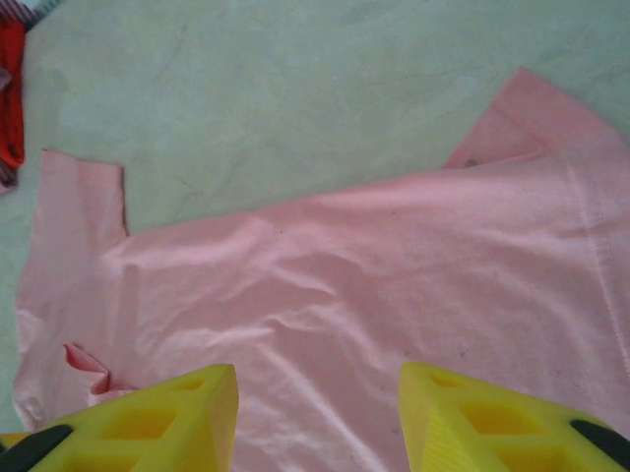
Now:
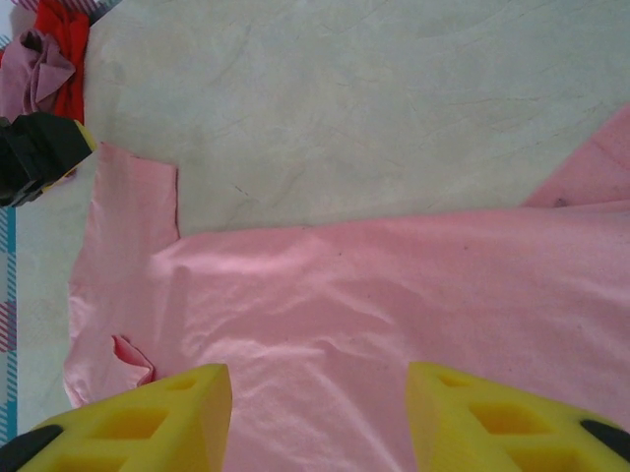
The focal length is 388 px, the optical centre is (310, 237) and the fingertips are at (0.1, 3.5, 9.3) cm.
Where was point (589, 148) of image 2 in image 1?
[490, 113]
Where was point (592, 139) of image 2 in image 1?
[491, 104]
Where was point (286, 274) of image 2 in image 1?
[234, 259]
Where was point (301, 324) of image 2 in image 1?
[251, 307]
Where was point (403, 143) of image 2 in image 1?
[333, 123]
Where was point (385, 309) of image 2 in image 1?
[327, 281]
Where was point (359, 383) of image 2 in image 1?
[308, 356]
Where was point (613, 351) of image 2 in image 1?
[524, 292]
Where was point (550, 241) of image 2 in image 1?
[465, 198]
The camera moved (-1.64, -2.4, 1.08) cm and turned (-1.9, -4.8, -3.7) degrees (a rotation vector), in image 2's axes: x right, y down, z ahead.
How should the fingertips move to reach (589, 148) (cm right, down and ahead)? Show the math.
Match in image 1: (490, 113)
Lens distortion: small
Without the rotation = (490, 113) rotated by (1.9, 4.8, 3.7) degrees = (542, 106)
Parallax in x = 542 − 589 = -47 px
Pixels from centre = 542 − 310 = 232 px
Depth = (focal length × move right − pixels from centre × move ahead) ÷ parallax = (388 × (-1.64) − 232 × 1.08) ÷ (-47) = (-636.32 − 250.56) ÷ (-47) = -886.88 ÷ (-47) = 18.9 cm
Right of the camera ≈ 13.8 cm
Down from the camera ≈ -4.4 cm
Offset = (right, down, depth) − fingertips = (13.8, -4.4, 18.9) − (0.1, 3.5, 9.3) = (13.7, -7.9, 9.6) cm
Between the fingers? no
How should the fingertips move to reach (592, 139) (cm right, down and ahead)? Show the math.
Match in image 1: (491, 104)
Lens distortion: small
Without the rotation = (491, 104) rotated by (1.9, 4.8, 3.7) degrees = (544, 97)
Parallax in x = 544 − 592 = -48 px
Pixels from centre = 544 − 310 = 234 px
Depth = (focal length × move right − pixels from centre × move ahead) ÷ parallax = (388 × (-1.64) − 234 × 1.08) ÷ (-48) = (-636.32 − 252.72) ÷ (-48) = -889.04 ÷ (-48) = 18.5 cm
Right of the camera ≈ 13.6 cm
Down from the camera ≈ -4.8 cm
Offset = (right, down, depth) − fingertips = (13.6, -4.8, 18.5) − (0.1, 3.5, 9.3) = (13.5, -8.3, 9.2) cm
Between the fingers? no
